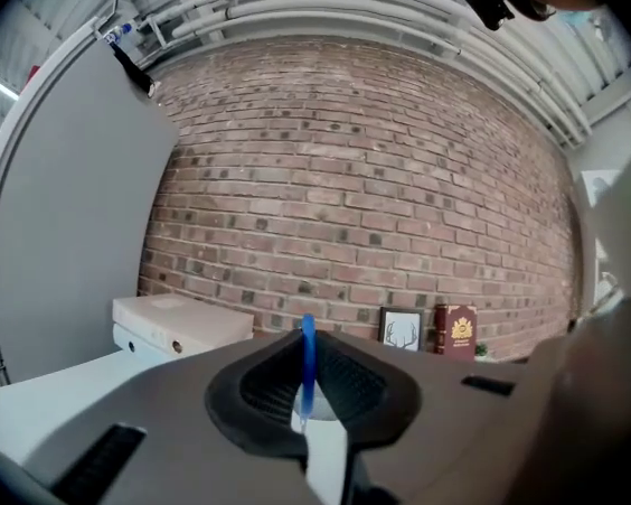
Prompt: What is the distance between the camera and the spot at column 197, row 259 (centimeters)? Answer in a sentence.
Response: In camera coordinates, the spot at column 197, row 259 has a depth of 51.4 cm.

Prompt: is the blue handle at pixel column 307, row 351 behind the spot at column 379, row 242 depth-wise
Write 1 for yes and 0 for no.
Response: 0

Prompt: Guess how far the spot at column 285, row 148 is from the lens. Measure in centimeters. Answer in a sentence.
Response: The spot at column 285, row 148 is at a depth of 54.9 cm.

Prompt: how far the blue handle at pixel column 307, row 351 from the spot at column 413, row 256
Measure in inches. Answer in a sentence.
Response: The real-world distance between the blue handle at pixel column 307, row 351 and the spot at column 413, row 256 is approximately 21.0 in.

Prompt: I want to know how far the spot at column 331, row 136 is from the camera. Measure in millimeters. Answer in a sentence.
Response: The depth of the spot at column 331, row 136 is 553 mm.

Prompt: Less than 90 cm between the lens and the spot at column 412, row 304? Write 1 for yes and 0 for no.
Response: 1

